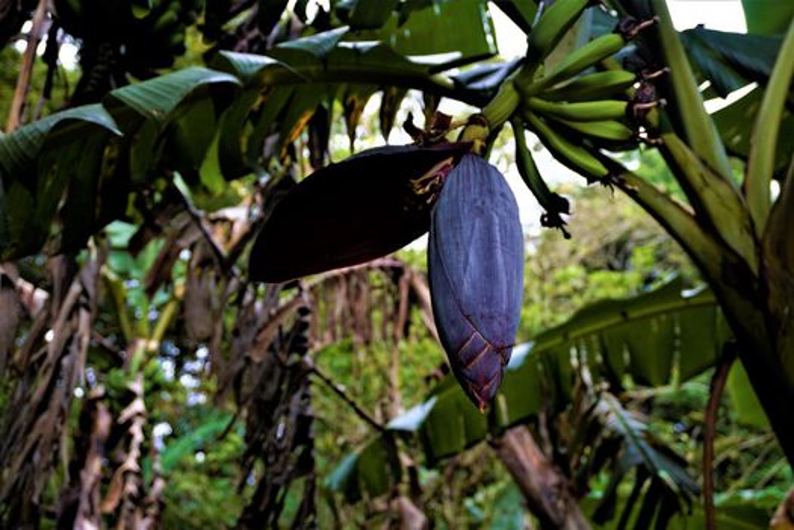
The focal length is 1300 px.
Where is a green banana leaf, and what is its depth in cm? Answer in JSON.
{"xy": [548, 374], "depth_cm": 236.2}
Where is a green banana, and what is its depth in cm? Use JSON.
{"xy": [539, 183], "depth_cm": 123.0}
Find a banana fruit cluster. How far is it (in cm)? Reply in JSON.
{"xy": [584, 99], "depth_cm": 131.3}
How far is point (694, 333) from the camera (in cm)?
233.3
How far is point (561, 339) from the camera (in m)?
2.367
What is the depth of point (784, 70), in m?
1.492
